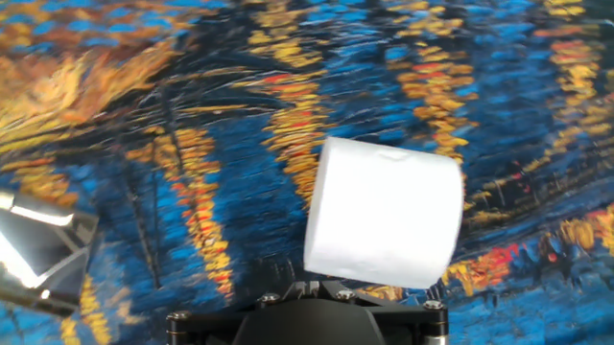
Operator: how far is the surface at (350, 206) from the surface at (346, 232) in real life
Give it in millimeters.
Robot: approx. 20 mm
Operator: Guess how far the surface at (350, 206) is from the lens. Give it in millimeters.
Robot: approx. 324 mm
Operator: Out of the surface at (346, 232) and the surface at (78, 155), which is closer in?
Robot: the surface at (346, 232)
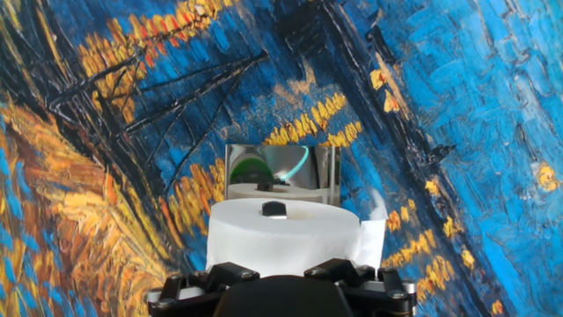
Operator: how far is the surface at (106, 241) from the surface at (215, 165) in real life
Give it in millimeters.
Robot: approx. 121 mm
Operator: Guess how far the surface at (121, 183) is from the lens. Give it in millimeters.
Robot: approx. 356 mm
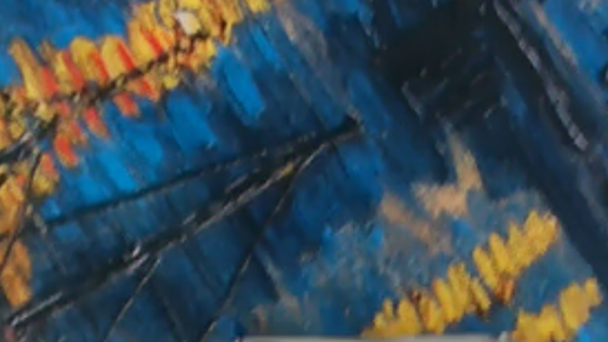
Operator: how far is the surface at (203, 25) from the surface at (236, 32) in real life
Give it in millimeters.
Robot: approx. 12 mm
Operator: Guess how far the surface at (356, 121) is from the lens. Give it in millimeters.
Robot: approx. 362 mm
